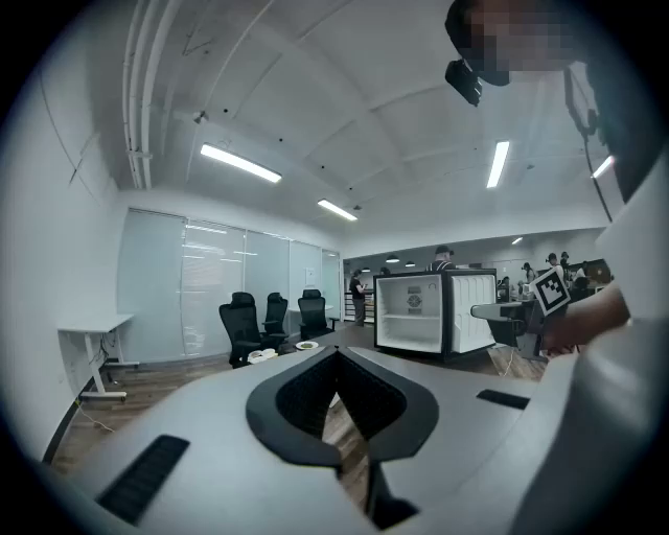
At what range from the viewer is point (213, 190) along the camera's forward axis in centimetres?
246.5

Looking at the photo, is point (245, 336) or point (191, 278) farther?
point (191, 278)

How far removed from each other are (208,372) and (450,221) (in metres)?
5.81

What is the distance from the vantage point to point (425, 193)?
373.7 cm

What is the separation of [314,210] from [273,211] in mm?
1351

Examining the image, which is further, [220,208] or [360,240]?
[360,240]

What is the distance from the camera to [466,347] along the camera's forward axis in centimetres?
66.6

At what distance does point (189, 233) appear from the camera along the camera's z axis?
2150mm

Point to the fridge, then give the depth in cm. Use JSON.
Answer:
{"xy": [434, 312], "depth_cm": 92.5}

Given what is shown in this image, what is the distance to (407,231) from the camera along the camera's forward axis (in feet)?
13.51

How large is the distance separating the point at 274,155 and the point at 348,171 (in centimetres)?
169.1

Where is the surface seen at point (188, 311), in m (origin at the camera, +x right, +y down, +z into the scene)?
(-2.422, 0.712, 2.032)

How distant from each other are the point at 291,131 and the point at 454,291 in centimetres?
322.5

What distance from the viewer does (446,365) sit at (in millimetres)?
651

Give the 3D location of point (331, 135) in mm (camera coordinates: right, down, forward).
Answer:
(-48, -2405, 2341)

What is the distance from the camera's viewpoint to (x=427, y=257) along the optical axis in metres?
5.27

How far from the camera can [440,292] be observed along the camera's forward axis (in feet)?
2.46

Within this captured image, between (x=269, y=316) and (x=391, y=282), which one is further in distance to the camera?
(x=269, y=316)
